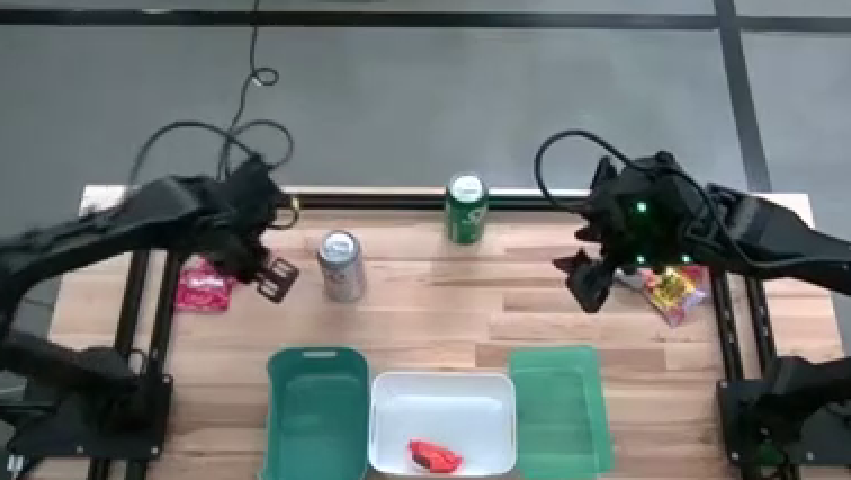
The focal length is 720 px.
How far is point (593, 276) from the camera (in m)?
0.82
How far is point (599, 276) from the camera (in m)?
0.83
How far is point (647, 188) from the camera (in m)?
0.73
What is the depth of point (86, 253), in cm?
72.6
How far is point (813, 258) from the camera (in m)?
0.69
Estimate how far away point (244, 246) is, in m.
0.93
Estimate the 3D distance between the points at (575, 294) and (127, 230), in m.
0.49
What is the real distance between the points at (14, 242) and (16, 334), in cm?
13.3
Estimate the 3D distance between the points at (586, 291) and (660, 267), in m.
0.09
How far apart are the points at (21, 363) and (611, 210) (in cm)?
67.0
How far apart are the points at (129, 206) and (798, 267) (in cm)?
68.9
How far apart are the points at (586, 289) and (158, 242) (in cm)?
47.8
